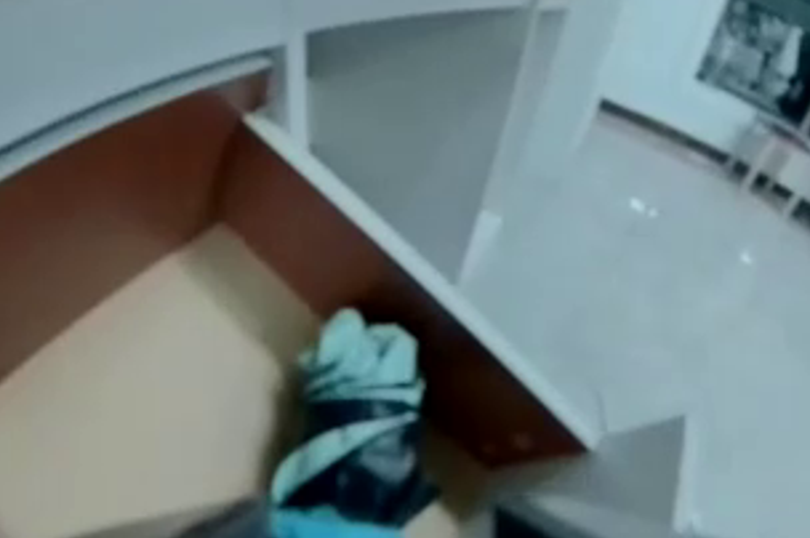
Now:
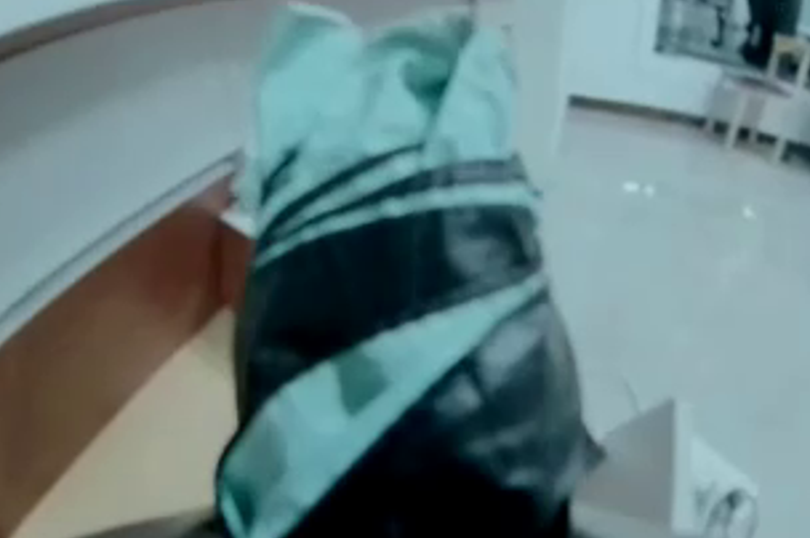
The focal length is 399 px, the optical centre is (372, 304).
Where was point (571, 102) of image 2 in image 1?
[602, 105]
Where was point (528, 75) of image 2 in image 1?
[569, 67]
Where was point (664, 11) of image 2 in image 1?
[714, 42]
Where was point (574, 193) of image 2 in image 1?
[583, 194]
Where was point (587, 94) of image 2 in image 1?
[619, 102]
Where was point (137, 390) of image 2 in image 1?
[109, 292]
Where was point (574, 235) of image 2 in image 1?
[575, 234]
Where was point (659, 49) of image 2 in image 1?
[700, 76]
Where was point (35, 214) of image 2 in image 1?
[35, 52]
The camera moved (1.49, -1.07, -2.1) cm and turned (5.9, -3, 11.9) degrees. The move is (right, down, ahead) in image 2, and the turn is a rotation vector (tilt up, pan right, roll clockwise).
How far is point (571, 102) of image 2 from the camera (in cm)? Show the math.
Match in image 1: (602, 105)
Lens distortion: too large to triangulate
Estimated depth ≈ 219.1 cm
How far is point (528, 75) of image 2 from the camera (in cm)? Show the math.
Match in image 1: (569, 67)
Lens distortion: too large to triangulate
Estimated depth ≈ 122.4 cm
